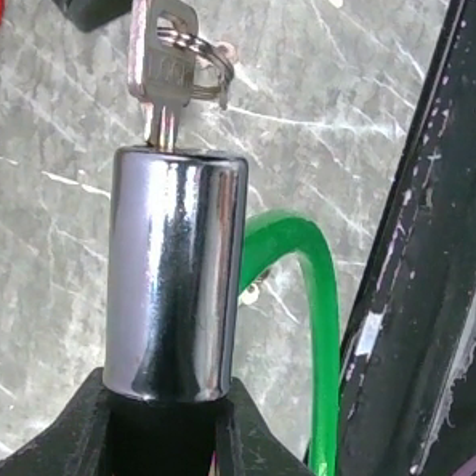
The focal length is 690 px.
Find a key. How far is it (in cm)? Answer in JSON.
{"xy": [162, 66], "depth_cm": 10.5}
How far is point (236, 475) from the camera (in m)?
0.089
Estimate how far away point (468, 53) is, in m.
0.456
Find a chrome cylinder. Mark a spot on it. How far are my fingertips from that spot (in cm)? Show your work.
Where the fingertips would meet: at (176, 388), depth ~ 14.9 cm
Chrome cylinder: at (180, 191), depth ~ 10.2 cm
Forward = object depth - fingertip depth = 10.2 - 14.9 = -4.7 cm
Right of the fingertips ~ 0.2 cm
Down from the fingertips ~ -3.4 cm
Total distance = sqrt(forward**2 + right**2 + down**2) = sqrt((-4.7)**2 + 0.2**2 + (-3.4)**2) = 5.8 cm
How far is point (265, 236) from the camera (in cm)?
16.0
